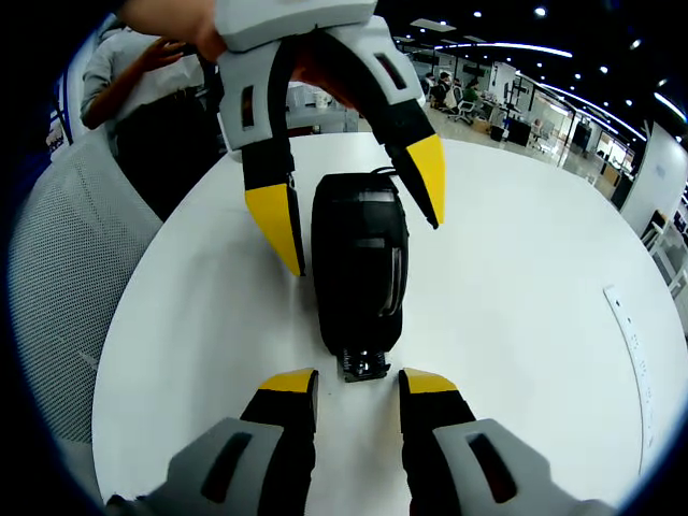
- the blade hook at <366, 364> vs point <306, 90>, which is further away
- My answer is point <306, 90>.
- how far away is point <251, 85> from the camera in this shot
A rough figure will do.
- Its depth is about 8 cm.
- camera to point <460, 116> distance pls
A rough figure will do.
- The depth is 400 cm.
- How far from the blade hook at <366, 364> is point <286, 272>? A rough figure will do.
- About 10 cm apart.
